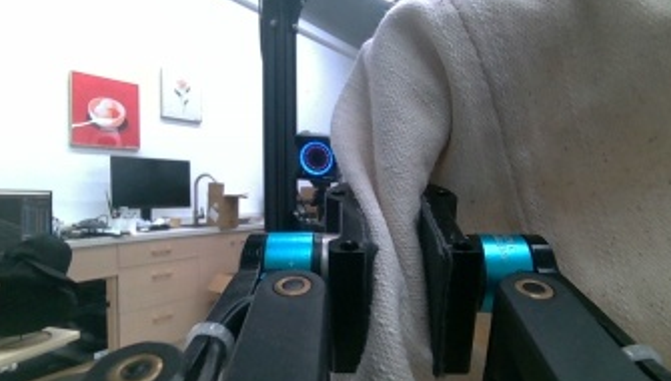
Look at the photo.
(1) At which pixel can you see the fabric, and how far away, in centimetres?
Solution: x=569, y=161, 13 centimetres
(2) I want to know how far the point at x=573, y=41 is from the point at x=9, y=241. No need to be exact.
Solution: 187 centimetres
(3) The point at x=469, y=287 — depth? No need to be exact.
Solution: 8 centimetres
